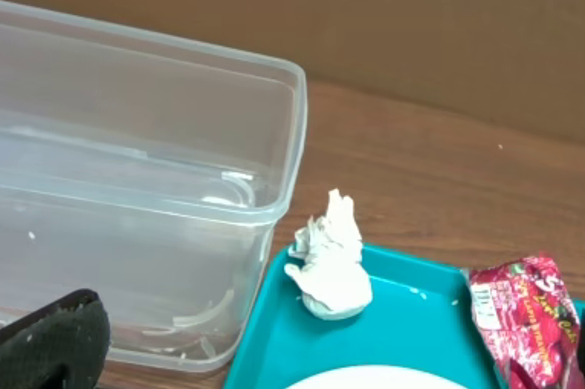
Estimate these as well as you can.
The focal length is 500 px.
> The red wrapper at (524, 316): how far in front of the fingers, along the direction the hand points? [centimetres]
16.2
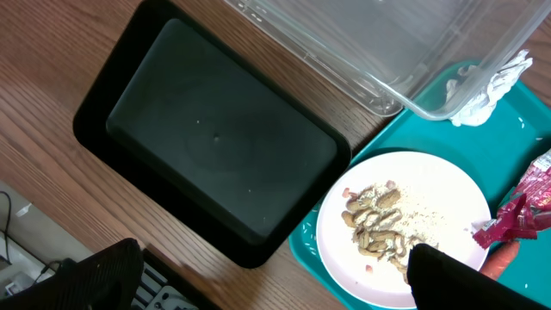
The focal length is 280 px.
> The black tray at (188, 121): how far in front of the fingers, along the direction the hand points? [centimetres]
24.7
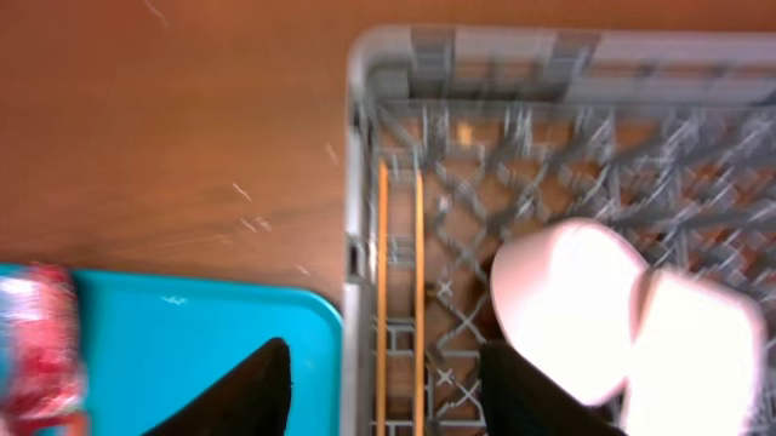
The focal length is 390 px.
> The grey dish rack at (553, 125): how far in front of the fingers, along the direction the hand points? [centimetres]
26.7
